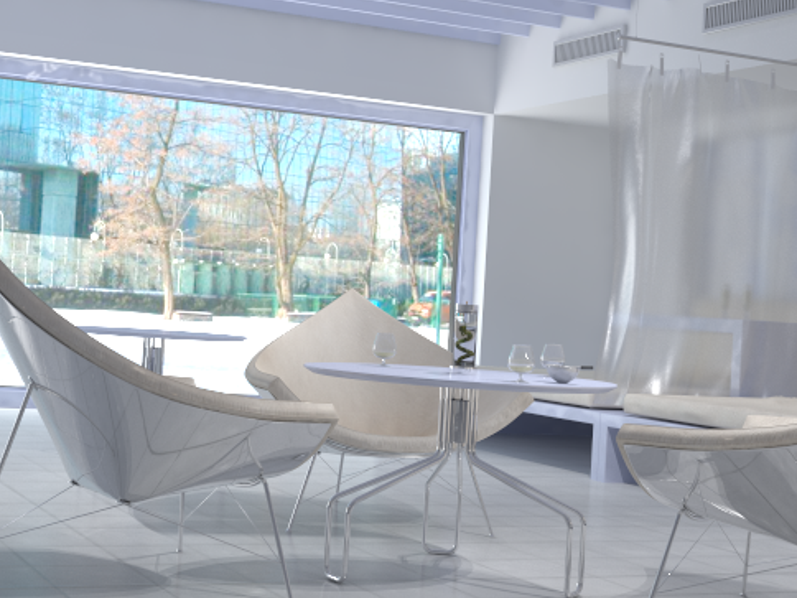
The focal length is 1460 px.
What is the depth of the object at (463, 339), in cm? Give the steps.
Edges: (466, 302), (464, 368)
Real size ≈ 17.6 cm
Size in the image = √((466 − 464)² + (368 − 302)²) = 66 px
Depth = focal length × real size / size in the image = 1460 × 17.6 / 66 = 389.3 cm
